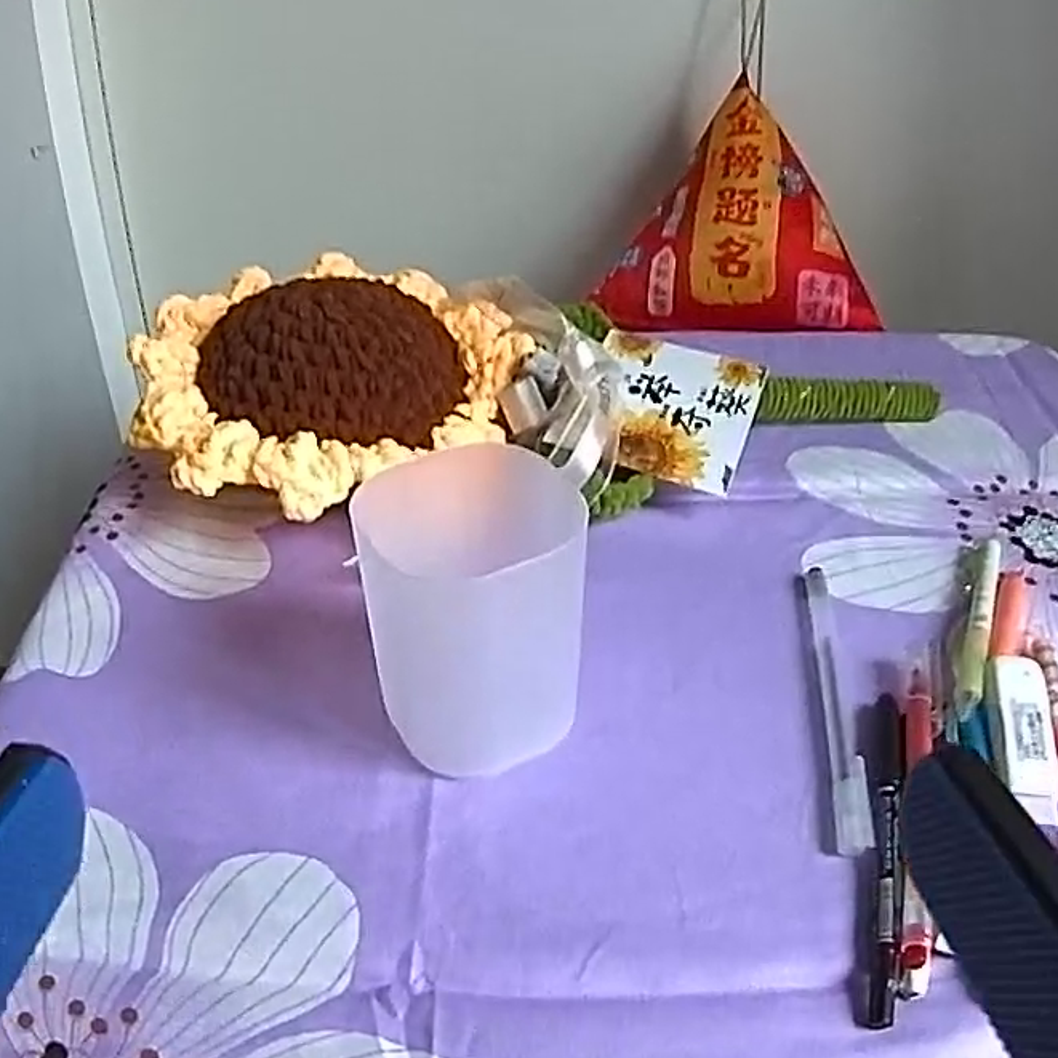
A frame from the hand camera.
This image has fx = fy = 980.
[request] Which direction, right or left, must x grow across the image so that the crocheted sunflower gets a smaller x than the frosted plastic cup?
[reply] right
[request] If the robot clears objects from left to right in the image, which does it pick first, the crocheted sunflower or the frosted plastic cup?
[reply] the crocheted sunflower
